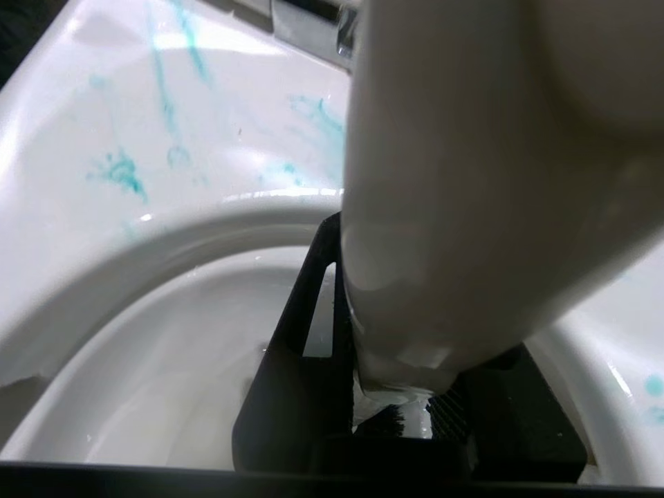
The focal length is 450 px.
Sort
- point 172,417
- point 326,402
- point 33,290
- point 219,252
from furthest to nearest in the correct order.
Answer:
point 172,417, point 219,252, point 33,290, point 326,402

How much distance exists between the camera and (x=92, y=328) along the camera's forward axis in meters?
0.206

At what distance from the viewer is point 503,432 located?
0.235 ft

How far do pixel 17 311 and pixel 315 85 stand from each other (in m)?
0.143

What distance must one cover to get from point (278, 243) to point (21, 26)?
375 millimetres

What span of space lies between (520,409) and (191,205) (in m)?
0.140

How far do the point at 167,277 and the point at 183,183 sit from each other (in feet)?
0.196

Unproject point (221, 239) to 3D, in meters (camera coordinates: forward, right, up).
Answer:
(0.199, -0.049, 0.004)

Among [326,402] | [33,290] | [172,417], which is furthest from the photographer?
[172,417]

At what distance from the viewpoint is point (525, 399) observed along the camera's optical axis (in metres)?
0.078

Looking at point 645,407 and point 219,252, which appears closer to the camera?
point 645,407

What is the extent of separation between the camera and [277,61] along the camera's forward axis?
18.8 cm

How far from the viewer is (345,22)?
0.170m

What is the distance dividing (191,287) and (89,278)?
0.206ft

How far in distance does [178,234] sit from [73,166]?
47 millimetres

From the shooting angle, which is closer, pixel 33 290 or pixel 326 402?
pixel 326 402

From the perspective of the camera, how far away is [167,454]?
27.4 centimetres

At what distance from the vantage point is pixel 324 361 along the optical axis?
0.082 metres

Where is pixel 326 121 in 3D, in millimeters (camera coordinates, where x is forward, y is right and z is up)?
(184, -2, 53)

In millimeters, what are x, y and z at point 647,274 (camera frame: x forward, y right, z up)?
(179, 131, -11)

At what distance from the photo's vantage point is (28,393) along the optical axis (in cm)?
20.2

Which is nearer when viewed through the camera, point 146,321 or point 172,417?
point 146,321

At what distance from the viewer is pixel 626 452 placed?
17.6cm
